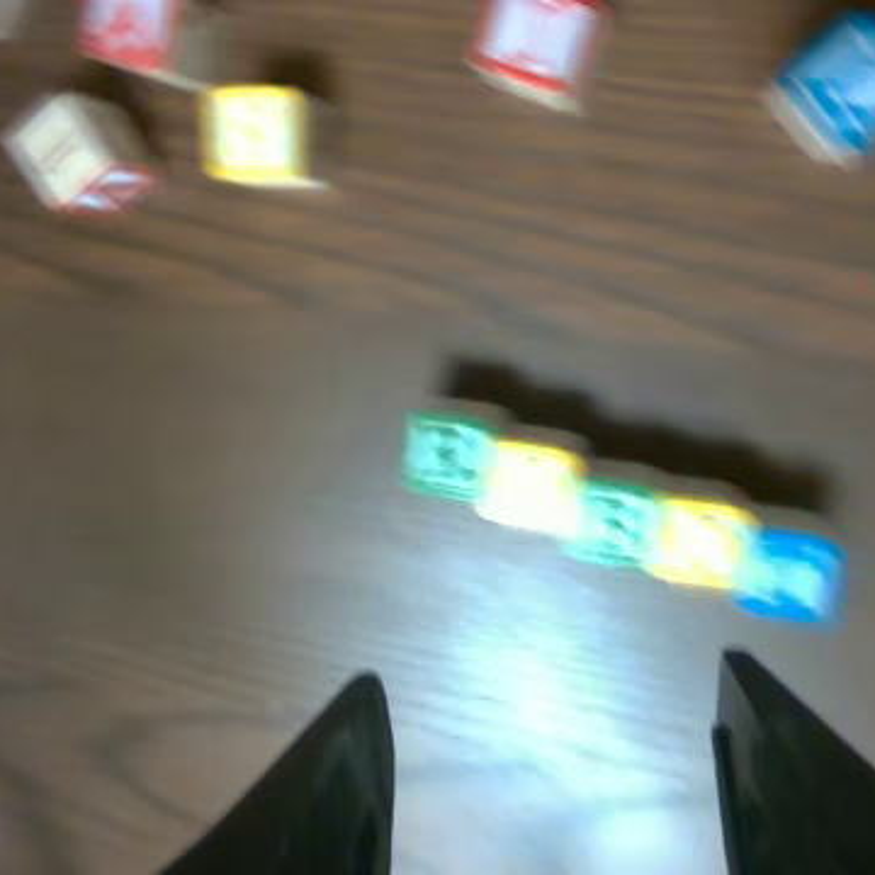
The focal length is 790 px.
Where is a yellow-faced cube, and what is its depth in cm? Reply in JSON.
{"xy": [253, 113], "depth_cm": 26.5}
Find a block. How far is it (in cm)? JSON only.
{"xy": [859, 86], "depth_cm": 23.2}
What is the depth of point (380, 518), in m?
0.321
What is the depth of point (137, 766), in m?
0.369
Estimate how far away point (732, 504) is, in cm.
26.8
